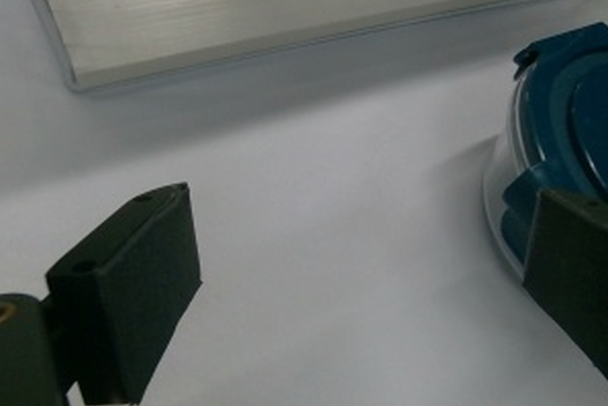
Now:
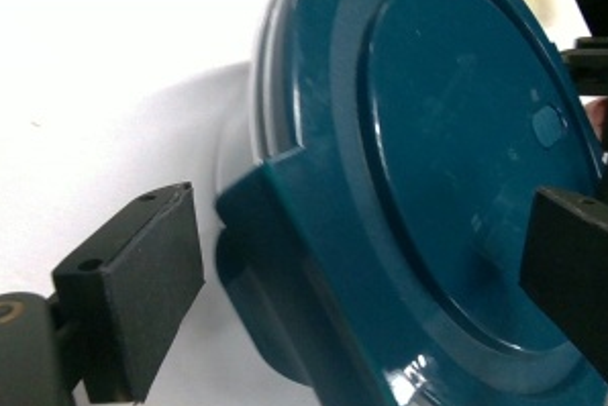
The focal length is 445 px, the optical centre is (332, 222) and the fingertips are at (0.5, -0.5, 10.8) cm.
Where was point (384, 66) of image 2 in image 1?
[584, 117]
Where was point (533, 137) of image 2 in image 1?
out of view
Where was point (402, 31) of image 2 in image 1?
[593, 97]
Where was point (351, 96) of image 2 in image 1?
[566, 136]
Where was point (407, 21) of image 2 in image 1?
[595, 90]
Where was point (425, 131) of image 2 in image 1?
out of view
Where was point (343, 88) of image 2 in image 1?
[561, 133]
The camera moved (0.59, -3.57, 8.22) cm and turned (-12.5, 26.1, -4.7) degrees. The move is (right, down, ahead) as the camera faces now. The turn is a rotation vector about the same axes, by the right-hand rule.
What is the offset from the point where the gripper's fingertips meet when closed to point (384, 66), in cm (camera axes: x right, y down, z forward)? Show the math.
Match in image 1: (584, 117)
Lens distortion: small, but there's too little parallax to triangulate reliably
Depth by eye ≈ 9.1 cm
Right of the camera = (x - centre x) * depth / focal length = (384 - 332) * 9.1 / 445 = 1.1 cm
Down from the camera = (y - centre y) * depth / focal length = (66 - 222) * 9.1 / 445 = -3.2 cm
From the fingertips = (right, down, depth) - fingertips = (1.1, -3.2, 9.1) - (0.5, -0.5, 10.8) = (0.6, -2.7, -1.7) cm
Between the fingers? no
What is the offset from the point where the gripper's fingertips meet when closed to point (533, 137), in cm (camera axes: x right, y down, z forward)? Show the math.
Match in image 1: out of view, so can't triangulate
Depth by eye ≈ 12.7 cm
Right of the camera = (x - centre x) * depth / focal length = (533 - 332) * 12.7 / 445 = 5.7 cm
Down from the camera = (y - centre y) * depth / focal length = (137 - 222) * 12.7 / 445 = -2.4 cm
From the fingertips = (right, down, depth) - fingertips = (5.7, -2.4, 12.7) - (0.5, -0.5, 10.8) = (5.2, -1.9, 1.9) cm
Between the fingers? no
